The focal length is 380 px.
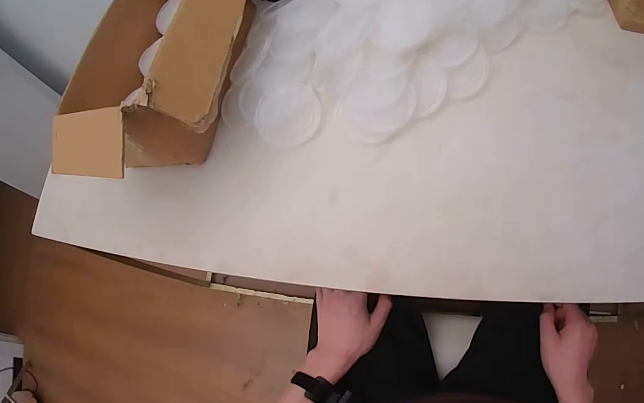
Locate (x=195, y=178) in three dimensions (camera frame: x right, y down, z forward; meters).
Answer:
(-0.181, -0.033, 0.521)

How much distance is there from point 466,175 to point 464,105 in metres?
0.092

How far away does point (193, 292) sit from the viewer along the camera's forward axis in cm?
123.6

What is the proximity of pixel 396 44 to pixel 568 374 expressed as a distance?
1.629ft

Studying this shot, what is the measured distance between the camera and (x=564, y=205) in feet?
1.230

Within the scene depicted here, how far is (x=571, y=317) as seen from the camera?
0.423 m

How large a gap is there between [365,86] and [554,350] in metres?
0.438

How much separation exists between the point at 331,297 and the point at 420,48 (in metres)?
0.374

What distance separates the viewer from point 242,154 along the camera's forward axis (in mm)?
515

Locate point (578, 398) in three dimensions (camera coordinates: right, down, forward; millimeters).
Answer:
(330, 261, 363)

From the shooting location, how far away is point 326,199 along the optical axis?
463 mm

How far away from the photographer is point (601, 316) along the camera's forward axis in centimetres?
87.8

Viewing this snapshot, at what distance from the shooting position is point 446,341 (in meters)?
0.598

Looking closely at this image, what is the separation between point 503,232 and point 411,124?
0.171 metres

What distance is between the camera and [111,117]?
379 mm

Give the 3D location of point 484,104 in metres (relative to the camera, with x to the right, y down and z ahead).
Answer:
(0.202, -0.124, 0.436)

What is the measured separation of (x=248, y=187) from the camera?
0.497 metres

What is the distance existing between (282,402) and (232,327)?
2.655 feet
